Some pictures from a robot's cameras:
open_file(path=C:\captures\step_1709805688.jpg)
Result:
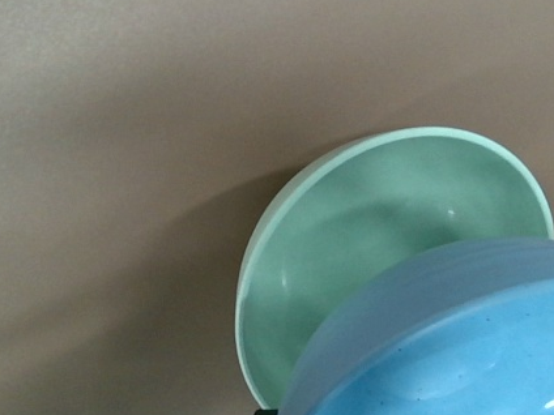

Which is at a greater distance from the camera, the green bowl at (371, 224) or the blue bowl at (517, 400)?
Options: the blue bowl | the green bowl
the green bowl
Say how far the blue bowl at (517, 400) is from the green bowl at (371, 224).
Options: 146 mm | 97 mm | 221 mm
97 mm
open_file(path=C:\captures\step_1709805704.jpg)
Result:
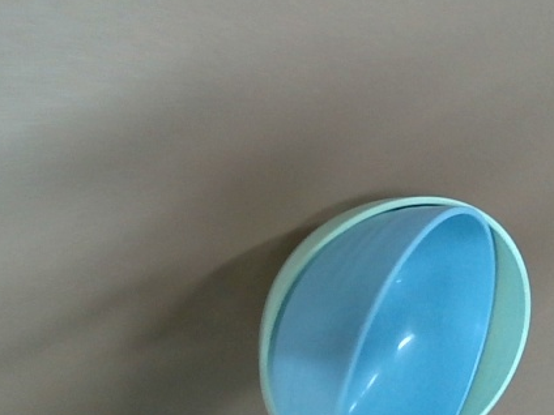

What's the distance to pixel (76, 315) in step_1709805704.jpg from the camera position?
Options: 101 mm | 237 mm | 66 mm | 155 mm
237 mm
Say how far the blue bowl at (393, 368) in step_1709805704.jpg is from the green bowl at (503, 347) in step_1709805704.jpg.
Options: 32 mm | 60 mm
60 mm
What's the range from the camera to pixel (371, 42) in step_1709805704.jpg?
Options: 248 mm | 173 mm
248 mm
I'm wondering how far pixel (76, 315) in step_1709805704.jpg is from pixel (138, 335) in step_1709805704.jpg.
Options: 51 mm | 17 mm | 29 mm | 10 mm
29 mm
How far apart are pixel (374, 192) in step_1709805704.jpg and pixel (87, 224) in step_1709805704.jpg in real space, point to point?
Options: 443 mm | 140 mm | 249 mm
140 mm
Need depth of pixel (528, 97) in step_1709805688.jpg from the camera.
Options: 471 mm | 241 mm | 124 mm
241 mm
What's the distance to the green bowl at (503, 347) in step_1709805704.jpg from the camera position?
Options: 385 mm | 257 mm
257 mm
